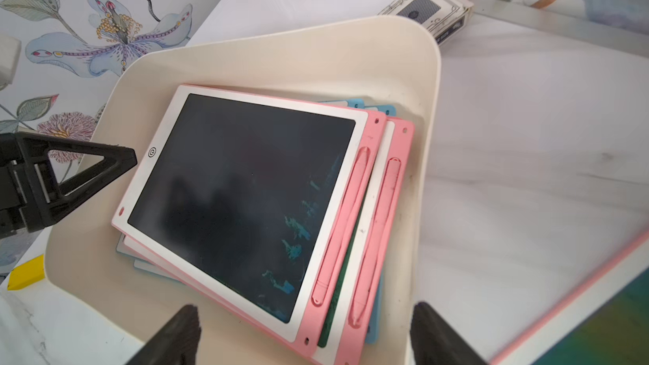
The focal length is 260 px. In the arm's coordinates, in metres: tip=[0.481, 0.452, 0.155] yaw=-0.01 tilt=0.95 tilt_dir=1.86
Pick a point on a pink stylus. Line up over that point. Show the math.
Pink stylus: at (394, 165)
Where the gripper would land: (362, 316)
Offset right in the image: about 0.035 m
Offset up in the image: about 0.101 m
Image right, in the arm's axes = (cos(yaw), sin(yaw)) = (cos(-0.01), sin(-0.01)) = (1.000, -0.010)
Image up, in the arm's axes = (-sin(yaw), cos(yaw)) = (0.010, 1.000)
Move = offset right * image right + offset up * image up = 0.035 * (1.000, -0.010) + 0.101 * (0.010, 1.000) = (0.036, 0.101) m
New position = tip + move = (0.481, 0.452) + (0.036, 0.101) = (0.517, 0.553) m
Distance to move = sqrt(0.036^2 + 0.101^2) = 0.107 m
Lined up before the move (within 0.02 m)? 0.107 >= 0.02, so no
